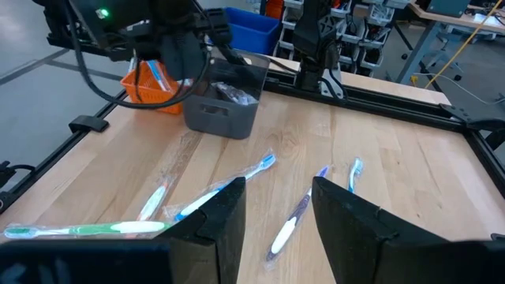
To tow the blue-bristled toothbrush at (357, 169) further from the centre of the photo, which side of it should the rope be tied to, left or right?
right
Should a rope on the orange basket at (153, 95) be pulled rightwards to centre it in the frame?
yes
